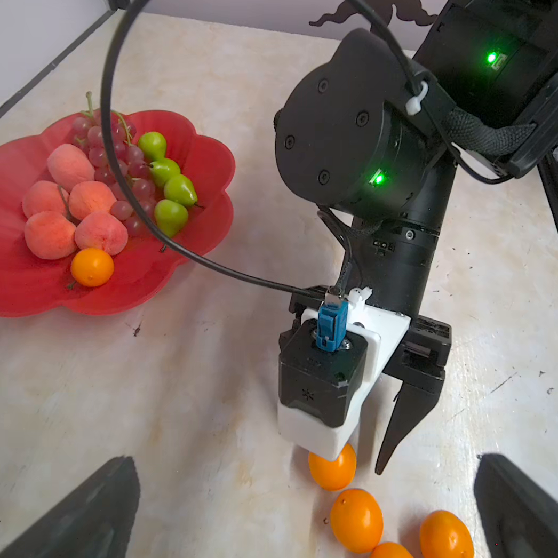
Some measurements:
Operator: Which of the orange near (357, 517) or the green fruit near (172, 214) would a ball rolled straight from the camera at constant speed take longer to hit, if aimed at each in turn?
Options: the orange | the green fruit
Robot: the green fruit
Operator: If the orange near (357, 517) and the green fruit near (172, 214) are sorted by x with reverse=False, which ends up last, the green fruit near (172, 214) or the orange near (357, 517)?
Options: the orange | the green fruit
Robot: the orange
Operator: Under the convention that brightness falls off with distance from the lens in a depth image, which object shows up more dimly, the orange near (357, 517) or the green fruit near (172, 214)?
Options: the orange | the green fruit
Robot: the green fruit
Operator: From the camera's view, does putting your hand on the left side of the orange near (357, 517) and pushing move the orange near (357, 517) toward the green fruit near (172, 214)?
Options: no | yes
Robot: no
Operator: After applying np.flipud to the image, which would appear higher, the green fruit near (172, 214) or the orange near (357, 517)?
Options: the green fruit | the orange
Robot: the orange
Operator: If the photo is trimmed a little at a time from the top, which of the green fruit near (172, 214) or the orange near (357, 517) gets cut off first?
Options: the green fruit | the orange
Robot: the green fruit
